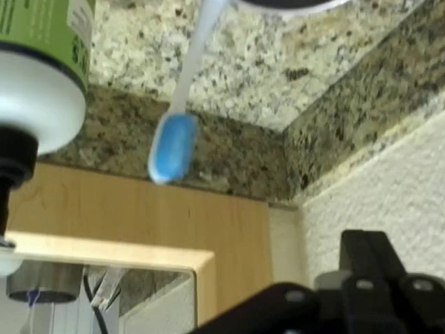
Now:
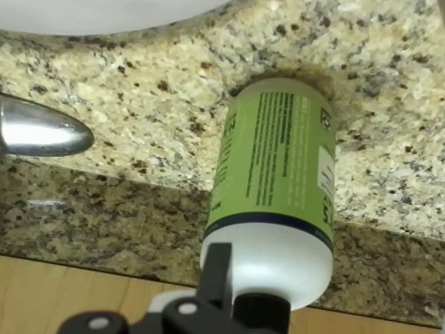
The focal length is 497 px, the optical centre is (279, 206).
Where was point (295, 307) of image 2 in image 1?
[45, 146]
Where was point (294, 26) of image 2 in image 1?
out of view
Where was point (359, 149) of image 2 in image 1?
[129, 6]
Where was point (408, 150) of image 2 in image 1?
[178, 13]
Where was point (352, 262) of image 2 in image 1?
[130, 129]
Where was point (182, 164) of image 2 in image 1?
out of view
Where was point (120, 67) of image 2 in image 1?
out of view
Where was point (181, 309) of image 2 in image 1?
on the gripper
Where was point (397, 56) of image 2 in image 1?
out of view
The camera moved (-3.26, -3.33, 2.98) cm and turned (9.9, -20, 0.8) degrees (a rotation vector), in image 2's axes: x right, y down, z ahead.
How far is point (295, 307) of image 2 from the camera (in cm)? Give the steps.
In image 1: (45, 146)
Lens distortion: small
With the camera's turn undone = (45, 146) rotated by (-9.9, 20, -0.8) degrees = (234, 236)
Shift in y = 236 − 307 = -71 px
Pixels from centre = 236 − 206 = 30 px
Depth = (focal length × move down − pixels from centre × move ahead) / shift = (497 × (-3.33) − 30 × 2.98) / (-71) = (-1655.01 − 89.4) / (-71) = -1744.41 / (-71) = 24.6 cm
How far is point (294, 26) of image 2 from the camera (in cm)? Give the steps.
In image 1: out of view, so can't triangulate
Estimated depth ≈ 26.1 cm
